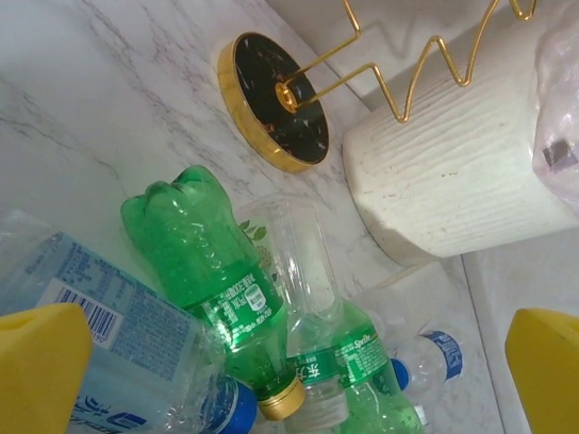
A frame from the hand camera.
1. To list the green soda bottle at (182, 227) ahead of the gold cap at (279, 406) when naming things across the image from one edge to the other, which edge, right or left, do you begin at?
left
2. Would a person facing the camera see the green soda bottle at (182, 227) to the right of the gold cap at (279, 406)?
yes
